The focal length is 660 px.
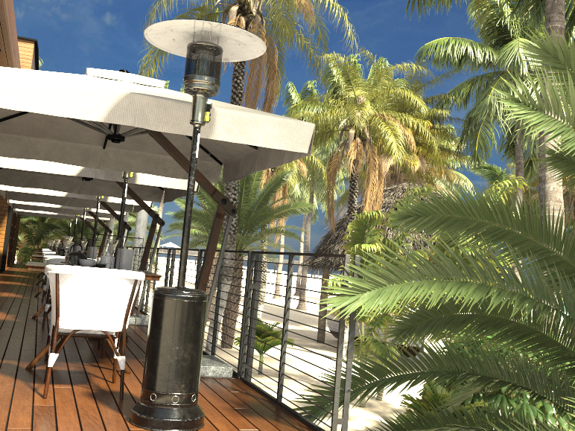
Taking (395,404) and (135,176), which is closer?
(135,176)

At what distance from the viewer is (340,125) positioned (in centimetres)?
2136

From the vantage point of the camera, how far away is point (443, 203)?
483 centimetres

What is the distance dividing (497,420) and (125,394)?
247cm

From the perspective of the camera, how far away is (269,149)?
17.5 ft

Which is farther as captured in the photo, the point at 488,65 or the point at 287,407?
the point at 488,65

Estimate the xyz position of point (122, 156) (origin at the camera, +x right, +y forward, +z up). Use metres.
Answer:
(-1.60, 6.34, 0.57)

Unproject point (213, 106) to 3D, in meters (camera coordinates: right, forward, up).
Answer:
(-0.48, 4.24, 0.70)

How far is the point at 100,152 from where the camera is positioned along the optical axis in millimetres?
6267

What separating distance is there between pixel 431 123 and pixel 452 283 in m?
25.9

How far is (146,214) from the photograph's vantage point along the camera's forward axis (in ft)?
71.2

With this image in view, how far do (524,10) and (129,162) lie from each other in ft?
34.0

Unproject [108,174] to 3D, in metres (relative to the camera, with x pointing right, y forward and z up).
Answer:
(-1.99, 7.25, 0.45)

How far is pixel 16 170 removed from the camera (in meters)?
9.08

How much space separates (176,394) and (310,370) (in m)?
15.0

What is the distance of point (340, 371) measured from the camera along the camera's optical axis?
3547 millimetres

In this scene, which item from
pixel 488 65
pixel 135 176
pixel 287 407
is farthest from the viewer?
pixel 488 65

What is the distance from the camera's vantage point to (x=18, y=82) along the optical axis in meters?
3.81

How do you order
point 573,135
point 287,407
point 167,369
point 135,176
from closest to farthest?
1. point 573,135
2. point 167,369
3. point 287,407
4. point 135,176

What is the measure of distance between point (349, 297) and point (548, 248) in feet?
5.67

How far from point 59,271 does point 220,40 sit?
1669 mm

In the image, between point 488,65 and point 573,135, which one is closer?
point 573,135

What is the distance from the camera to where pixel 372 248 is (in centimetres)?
1231
